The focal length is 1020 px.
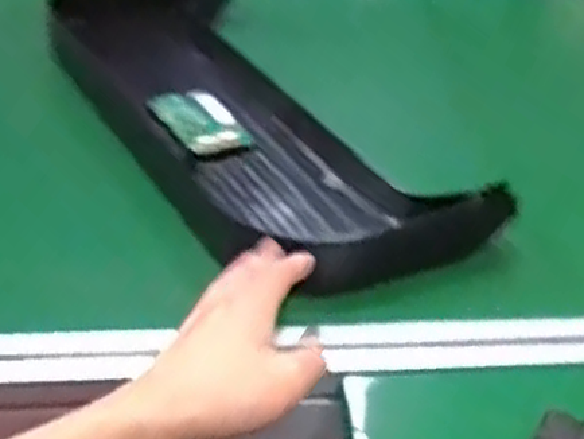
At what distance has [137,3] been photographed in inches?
35.59

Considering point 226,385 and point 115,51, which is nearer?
point 226,385

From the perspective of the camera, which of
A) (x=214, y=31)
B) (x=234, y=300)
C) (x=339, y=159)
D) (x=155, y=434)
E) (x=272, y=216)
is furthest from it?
(x=214, y=31)

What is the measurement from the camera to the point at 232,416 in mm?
462

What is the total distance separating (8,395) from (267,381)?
17.2cm

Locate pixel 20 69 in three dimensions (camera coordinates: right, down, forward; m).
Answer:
(-0.381, -0.210, 1.451)

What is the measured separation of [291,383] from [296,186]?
1.013 ft

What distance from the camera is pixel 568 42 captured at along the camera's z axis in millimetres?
1152

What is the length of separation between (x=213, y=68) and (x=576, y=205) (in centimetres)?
35.1

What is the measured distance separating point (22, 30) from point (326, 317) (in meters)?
0.923

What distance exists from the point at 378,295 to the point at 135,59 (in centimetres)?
36.4

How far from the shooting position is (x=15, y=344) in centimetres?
60.6

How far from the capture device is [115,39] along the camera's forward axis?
34.81 inches

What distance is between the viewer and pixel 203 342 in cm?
48.5

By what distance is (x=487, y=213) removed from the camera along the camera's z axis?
0.659 m

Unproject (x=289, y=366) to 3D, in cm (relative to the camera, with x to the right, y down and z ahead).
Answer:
(-0.1, 7.0, 48.0)

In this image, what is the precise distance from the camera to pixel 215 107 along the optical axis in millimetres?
812

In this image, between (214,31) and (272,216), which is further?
(214,31)

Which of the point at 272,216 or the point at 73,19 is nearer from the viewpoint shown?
the point at 272,216

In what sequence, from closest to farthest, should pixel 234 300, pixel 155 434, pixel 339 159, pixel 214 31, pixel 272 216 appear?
pixel 155 434 → pixel 234 300 → pixel 272 216 → pixel 339 159 → pixel 214 31

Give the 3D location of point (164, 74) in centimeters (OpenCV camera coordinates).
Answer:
(-10.9, -12.4, 88.5)

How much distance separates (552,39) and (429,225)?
0.587 meters

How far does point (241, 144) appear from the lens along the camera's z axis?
782mm
